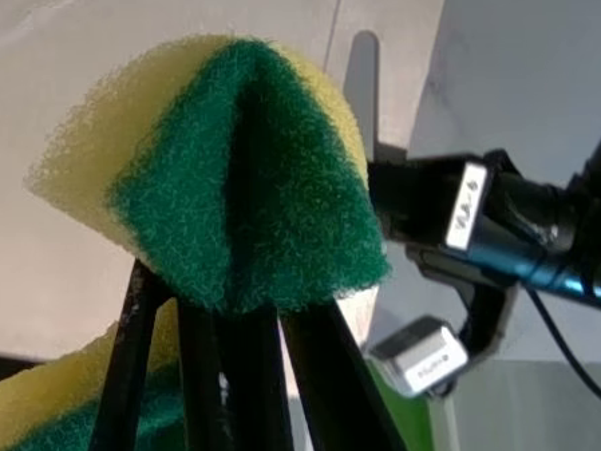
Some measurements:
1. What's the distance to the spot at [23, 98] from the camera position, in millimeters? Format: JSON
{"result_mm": 408}
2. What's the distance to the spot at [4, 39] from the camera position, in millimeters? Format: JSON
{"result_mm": 402}
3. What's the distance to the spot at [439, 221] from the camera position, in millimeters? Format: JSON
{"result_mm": 439}
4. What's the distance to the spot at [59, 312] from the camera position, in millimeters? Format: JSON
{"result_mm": 425}
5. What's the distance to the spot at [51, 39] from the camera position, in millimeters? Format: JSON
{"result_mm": 411}
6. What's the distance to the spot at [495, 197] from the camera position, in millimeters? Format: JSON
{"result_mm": 438}
